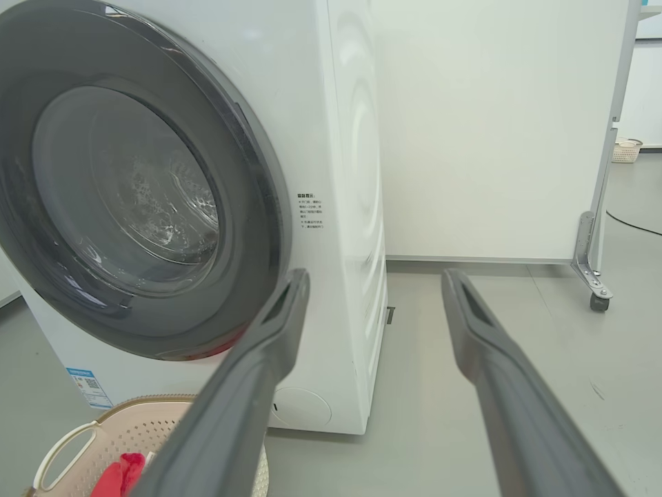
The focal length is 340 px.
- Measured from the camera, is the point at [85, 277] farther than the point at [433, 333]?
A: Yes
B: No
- B
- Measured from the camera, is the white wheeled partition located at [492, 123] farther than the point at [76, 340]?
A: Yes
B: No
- A
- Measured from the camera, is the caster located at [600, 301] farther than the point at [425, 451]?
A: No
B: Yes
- B
